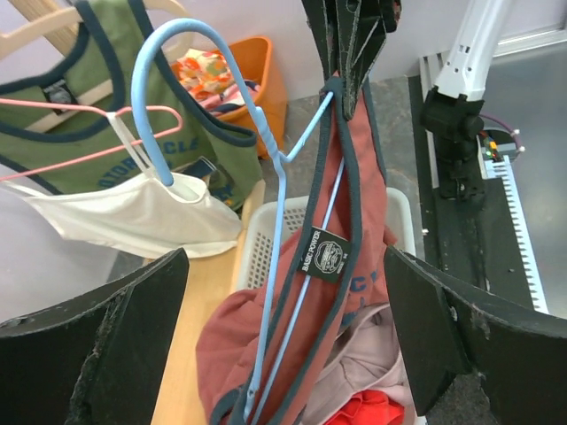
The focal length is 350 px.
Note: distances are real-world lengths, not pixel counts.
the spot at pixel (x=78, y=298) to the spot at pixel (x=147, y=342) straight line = 2.6 centimeters
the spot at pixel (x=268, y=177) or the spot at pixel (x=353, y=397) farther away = the spot at pixel (x=268, y=177)
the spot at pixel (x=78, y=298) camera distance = 9.4 centimeters
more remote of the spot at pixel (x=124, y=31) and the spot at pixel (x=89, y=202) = the spot at pixel (x=89, y=202)
